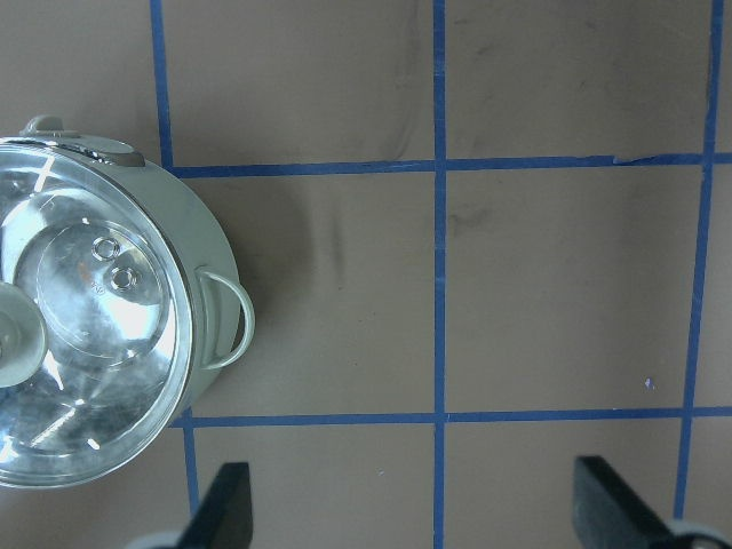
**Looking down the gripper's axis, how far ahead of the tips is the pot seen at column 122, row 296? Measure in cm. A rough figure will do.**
28 centimetres

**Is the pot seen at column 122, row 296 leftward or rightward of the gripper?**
Left

